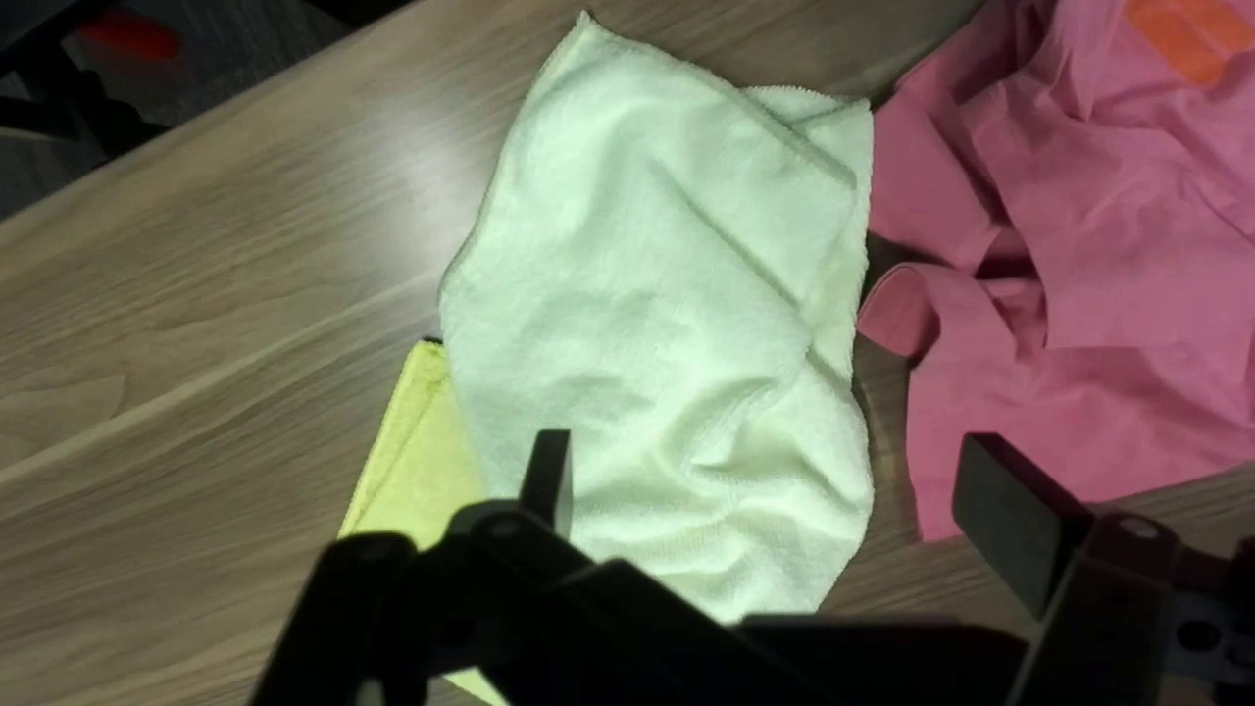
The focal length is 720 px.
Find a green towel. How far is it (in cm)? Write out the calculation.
Pixel: (667, 294)
Edge pixels: (457, 255), (852, 379)
Size in pixels = √((852 - 457)² + (379 - 255)²) = 414 px
Real size ≈ 18.6 cm
Distance from the camera = focal length · real size / size in pixels = 720 · 18.6 / 414 = 32.3 cm
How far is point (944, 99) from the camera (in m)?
0.30
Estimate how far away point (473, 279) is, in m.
0.33
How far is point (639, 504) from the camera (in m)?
0.29
